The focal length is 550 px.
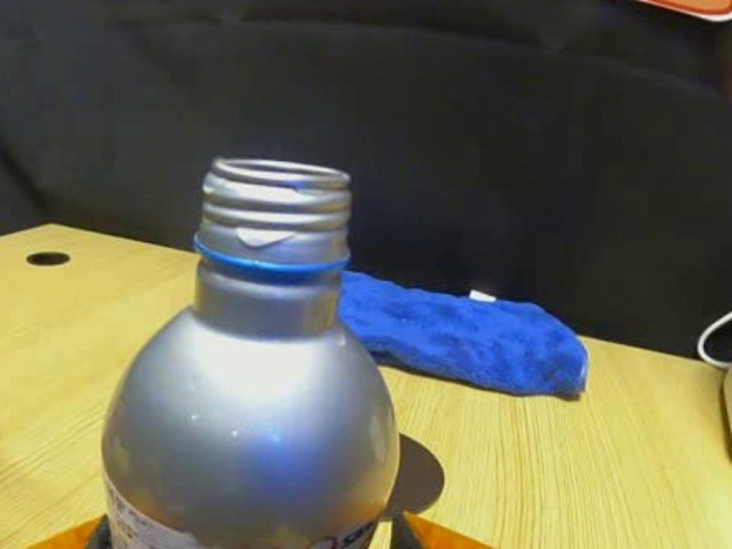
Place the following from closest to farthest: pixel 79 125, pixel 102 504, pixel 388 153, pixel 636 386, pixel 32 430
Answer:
1. pixel 102 504
2. pixel 32 430
3. pixel 636 386
4. pixel 388 153
5. pixel 79 125

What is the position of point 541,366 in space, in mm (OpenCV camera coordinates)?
(121, 68, 344)

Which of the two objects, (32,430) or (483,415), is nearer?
(32,430)

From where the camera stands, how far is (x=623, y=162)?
0.369m

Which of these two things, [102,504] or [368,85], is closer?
[102,504]

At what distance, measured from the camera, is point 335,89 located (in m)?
0.414

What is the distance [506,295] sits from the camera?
0.443m

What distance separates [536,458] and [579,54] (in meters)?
0.312

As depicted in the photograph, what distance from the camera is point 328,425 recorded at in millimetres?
79

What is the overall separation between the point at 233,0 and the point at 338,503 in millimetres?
467

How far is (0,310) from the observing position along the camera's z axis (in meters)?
0.327

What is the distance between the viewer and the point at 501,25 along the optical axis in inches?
13.87

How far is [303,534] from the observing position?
76mm

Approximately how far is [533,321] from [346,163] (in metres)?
0.208

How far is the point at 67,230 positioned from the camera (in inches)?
21.66

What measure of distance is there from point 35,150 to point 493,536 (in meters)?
0.634

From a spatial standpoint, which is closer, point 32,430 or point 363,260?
point 32,430

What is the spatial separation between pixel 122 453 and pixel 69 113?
568mm

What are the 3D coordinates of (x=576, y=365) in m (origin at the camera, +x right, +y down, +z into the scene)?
(0.145, 0.067, 0.337)

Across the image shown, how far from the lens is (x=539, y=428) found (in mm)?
293

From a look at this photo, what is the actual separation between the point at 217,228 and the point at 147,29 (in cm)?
48.7

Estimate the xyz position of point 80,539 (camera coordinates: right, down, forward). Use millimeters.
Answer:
(-69, 78, 105)

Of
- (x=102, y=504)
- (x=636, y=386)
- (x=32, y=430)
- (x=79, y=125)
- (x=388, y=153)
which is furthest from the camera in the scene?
(x=79, y=125)
